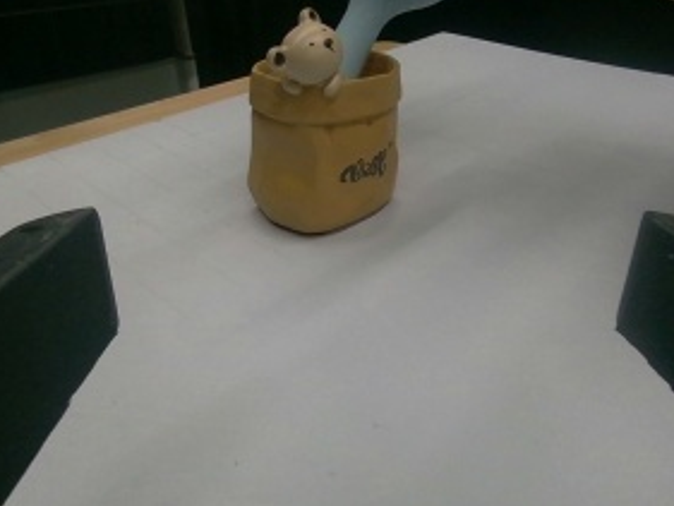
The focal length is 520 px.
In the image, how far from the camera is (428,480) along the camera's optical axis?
0.160 m

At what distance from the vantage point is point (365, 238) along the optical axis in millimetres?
275

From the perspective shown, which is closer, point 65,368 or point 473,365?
point 65,368

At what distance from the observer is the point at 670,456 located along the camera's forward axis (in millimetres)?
165

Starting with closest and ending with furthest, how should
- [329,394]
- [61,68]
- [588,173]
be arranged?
1. [329,394]
2. [588,173]
3. [61,68]

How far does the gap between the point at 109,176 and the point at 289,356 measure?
20.8cm

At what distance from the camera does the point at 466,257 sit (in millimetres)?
259

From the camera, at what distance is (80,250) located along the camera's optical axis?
8.1 centimetres

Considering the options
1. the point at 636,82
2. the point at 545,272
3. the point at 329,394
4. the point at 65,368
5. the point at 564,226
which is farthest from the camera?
the point at 636,82

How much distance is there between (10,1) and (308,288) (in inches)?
63.37

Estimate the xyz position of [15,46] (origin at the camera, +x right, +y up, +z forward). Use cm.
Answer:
(-89.0, 57.2, 145.0)

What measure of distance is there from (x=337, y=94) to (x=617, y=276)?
0.517 feet

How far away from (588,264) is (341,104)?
14.3cm

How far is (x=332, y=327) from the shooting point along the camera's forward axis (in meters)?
0.218

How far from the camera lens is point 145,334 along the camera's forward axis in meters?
0.216

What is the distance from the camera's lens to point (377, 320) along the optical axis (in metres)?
0.222

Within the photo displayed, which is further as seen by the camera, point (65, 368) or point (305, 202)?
point (305, 202)

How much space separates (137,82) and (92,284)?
184.3 cm

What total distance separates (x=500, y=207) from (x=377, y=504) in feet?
0.647

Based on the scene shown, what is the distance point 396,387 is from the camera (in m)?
0.191

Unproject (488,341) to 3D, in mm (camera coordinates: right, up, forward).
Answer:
(61, -36, 210)

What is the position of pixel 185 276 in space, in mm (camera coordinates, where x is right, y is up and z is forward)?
(-72, -12, 249)

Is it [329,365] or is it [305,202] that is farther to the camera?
[305,202]
